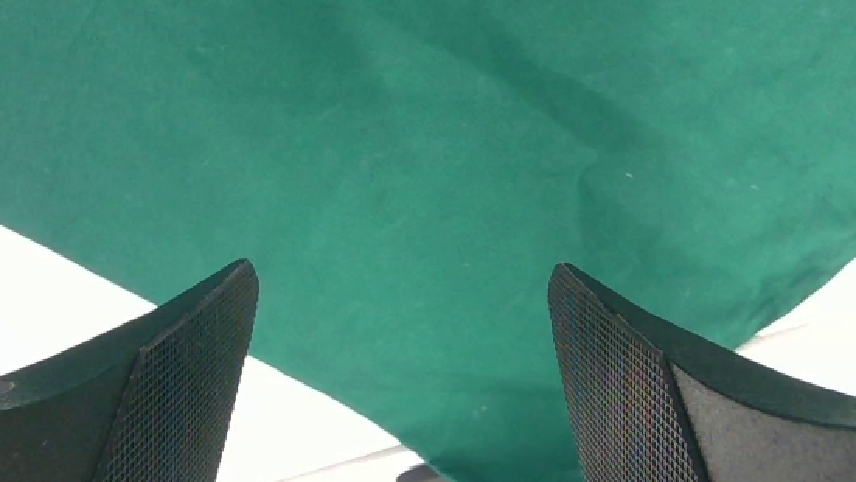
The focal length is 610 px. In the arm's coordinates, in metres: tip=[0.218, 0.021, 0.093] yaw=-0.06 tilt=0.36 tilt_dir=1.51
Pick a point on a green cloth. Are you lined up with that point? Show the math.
Green cloth: at (415, 61)
Where the gripper would land: (404, 137)
Gap right in the image ~ 0.003 m
Gap up in the image ~ 0.028 m
Image right, in the arm's axes = (cos(yaw), sin(yaw)) = (cos(-0.06), sin(-0.06)) = (0.998, -0.060)
Image up, in the arm's axes = (-sin(yaw), cos(yaw)) = (0.060, 0.998)
Move = gap right * image right + gap up * image up = 0.003 * (0.998, -0.060) + 0.028 * (0.060, 0.998) = (0.005, 0.028) m
Target = tip + move = (0.218, 0.021) + (0.005, 0.028) = (0.223, 0.049) m
Distance to move = sqrt(0.005**2 + 0.028**2) = 0.028 m
Lined up (within 0.02 m)? 0.028 >= 0.02, so no
